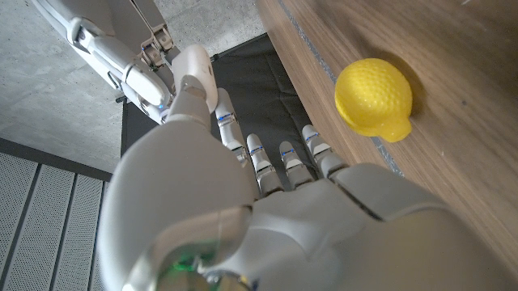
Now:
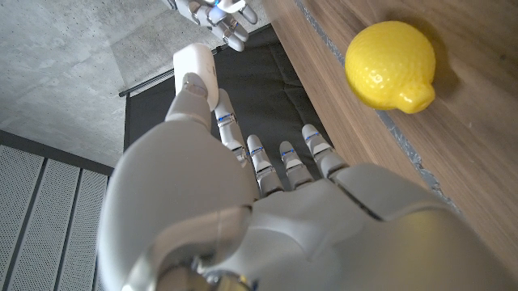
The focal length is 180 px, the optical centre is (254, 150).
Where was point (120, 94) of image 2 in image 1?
[116, 100]
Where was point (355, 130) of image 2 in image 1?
[347, 143]
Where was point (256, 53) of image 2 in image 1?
[252, 62]
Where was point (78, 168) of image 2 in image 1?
[72, 173]
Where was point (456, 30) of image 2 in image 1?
[428, 74]
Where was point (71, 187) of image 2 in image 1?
[66, 191]
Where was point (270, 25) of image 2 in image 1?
[266, 34]
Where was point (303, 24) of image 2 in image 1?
[297, 40]
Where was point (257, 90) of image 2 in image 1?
[254, 99]
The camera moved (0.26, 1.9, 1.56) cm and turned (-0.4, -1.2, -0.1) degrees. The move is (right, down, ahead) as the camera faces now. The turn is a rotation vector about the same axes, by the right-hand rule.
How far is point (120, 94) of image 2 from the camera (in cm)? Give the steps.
In image 1: (116, 100)
Lens distortion: small
Corrected for the turn = (116, 100) rotated by (0.4, 1.2, 0.1) degrees = (122, 99)
Parallax in y = 99 - 94 = 5 px, too small to triangulate
Estimated depth ≈ 94.8 cm
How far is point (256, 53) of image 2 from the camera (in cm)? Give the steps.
In image 1: (252, 62)
Lens distortion: small, but non-square pixels can throw off triangulation
Estimated depth ≈ 76.7 cm
